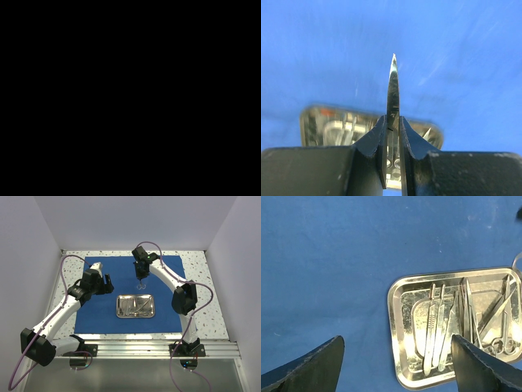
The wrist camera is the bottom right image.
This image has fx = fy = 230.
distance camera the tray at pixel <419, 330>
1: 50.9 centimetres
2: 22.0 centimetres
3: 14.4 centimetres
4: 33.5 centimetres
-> 4
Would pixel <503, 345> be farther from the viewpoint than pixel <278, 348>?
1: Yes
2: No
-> 1
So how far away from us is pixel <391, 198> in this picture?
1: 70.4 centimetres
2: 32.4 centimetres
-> 2
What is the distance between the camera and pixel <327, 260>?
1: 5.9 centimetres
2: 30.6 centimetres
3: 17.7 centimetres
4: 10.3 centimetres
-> 2
